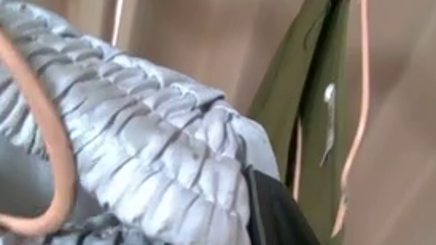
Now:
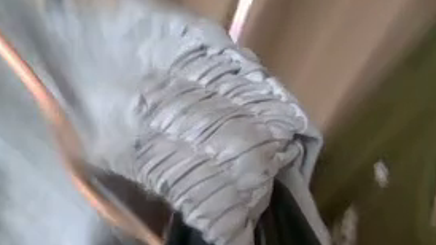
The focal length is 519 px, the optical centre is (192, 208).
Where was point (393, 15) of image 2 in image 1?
[240, 67]
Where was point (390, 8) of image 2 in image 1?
[236, 62]
